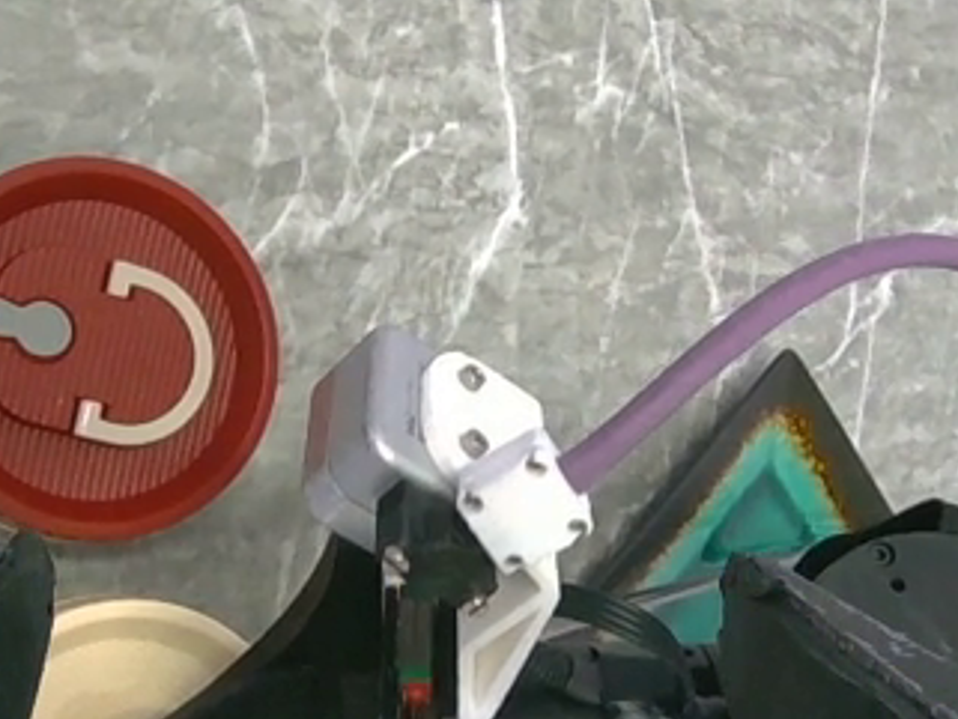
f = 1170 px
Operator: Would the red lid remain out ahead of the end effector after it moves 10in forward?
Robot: Nope.
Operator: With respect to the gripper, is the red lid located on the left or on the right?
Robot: left
